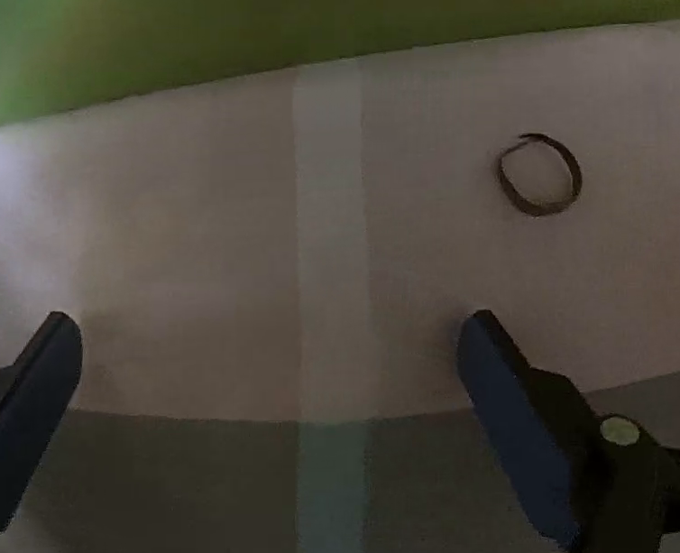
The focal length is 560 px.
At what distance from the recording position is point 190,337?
0.395 ft

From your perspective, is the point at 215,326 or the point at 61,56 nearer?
the point at 61,56

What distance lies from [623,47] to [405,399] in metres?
0.11

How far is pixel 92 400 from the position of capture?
11.8 centimetres

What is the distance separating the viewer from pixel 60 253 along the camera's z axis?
12.1 cm

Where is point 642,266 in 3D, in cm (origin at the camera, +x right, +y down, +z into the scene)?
(7.6, 0.1, 12.6)

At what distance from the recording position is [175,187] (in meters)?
0.12

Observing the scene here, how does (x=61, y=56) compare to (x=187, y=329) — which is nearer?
(x=61, y=56)

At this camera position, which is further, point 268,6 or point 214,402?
point 214,402

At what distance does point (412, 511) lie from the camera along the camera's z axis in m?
0.12

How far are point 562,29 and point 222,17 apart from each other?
3.57 inches

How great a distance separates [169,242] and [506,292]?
0.08 meters

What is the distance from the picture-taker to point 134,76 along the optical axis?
0.11 m

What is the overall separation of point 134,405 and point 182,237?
41mm

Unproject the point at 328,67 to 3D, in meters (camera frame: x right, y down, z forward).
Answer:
(-0.002, -0.050, 0.127)

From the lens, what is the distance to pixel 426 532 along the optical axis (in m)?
0.12

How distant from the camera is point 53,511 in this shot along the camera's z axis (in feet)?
0.38

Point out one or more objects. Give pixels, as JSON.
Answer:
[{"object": "darker plain ring", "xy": [539, 174]}]
